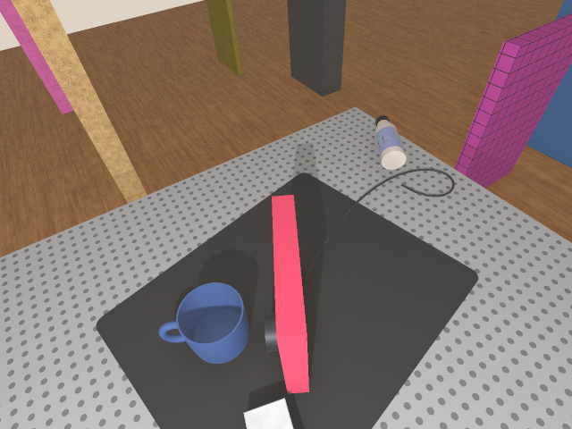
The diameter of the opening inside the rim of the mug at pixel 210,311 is 0.078 m.
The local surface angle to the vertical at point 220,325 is 90 degrees.
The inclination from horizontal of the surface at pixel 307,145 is 0 degrees.
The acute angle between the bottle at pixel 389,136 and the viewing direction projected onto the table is 5 degrees.
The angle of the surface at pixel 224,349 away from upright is 2 degrees.
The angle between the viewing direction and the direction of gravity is 43 degrees.
